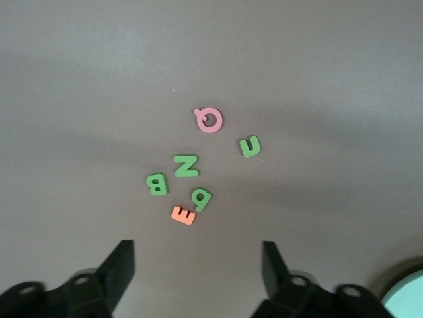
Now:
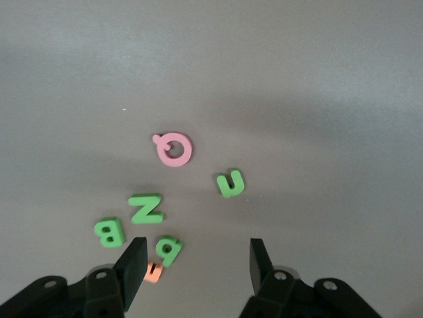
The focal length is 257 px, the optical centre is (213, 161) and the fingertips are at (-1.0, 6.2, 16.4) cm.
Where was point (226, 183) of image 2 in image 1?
[246, 146]
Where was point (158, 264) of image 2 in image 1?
[192, 210]
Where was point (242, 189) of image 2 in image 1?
[258, 151]
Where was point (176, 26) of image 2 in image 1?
[215, 30]
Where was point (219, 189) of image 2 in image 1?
[241, 150]
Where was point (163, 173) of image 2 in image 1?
[200, 138]
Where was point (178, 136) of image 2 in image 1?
[213, 110]
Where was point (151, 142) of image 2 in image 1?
[193, 114]
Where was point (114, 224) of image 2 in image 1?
[161, 177]
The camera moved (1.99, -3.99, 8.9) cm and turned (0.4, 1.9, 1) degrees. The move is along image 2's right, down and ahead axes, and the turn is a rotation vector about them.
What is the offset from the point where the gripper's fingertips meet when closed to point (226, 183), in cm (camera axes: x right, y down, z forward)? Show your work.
In image 1: (246, 146)
Lens distortion: small
Without the rotation = (246, 146) rotated by (-0.4, -1.9, -1) degrees = (237, 147)
Disparity in y = 147 − 183 = -36 px
Pixels from centre = 147 − 161 = -14 px
Depth = (focal length × move down − pixels from centre × move ahead) ÷ disparity = (257 × (-3.99) − (-14) × 8.9) ÷ (-36) = (-1025.43 − (-124.6)) ÷ (-36) = -900.83 ÷ (-36) = 25.0 cm
Right of the camera = (x − centre x) × depth ÷ focal length = (226 − 213) × 25.0 ÷ 257 = 1.3 cm
Down from the camera = (y − centre y) × depth ÷ focal length = (183 − 161) × 25.0 ÷ 257 = 2.1 cm
Offset = (right, down, depth) − fingertips = (1.3, 2.1, 25.0) − (-1.0, 6.2, 16.4) = (2.3, -4.1, 8.6) cm
If I closed now, would that point be between the fingertips? no
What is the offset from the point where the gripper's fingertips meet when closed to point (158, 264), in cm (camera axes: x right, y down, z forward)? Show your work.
In image 1: (192, 210)
Lens distortion: small
Without the rotation = (192, 210) rotated by (-0.4, -1.9, -1) degrees = (184, 212)
Disparity in y = 212 − 264 = -52 px
Pixels from centre = 212 − 161 = 51 px
Depth = (focal length × move down − pixels from centre × move ahead) ÷ disparity = (257 × (-3.99) − 51 × 8.9) ÷ (-52) = (-1025.43 − 453.9) ÷ (-52) = -1479.33 ÷ (-52) = 28.4 cm
Right of the camera = (x − centre x) × depth ÷ focal length = (158 − 213) × 28.4 ÷ 257 = -6.1 cm
Down from the camera = (y − centre y) × depth ÷ focal length = (264 − 161) × 28.4 ÷ 257 = 11.4 cm
Offset = (right, down, depth) − fingertips = (-6.1, 11.4, 28.4) − (-1.0, 6.2, 16.4) = (-5.1, 5.2, 12.0) cm
If I closed now, would that point be between the fingertips? no
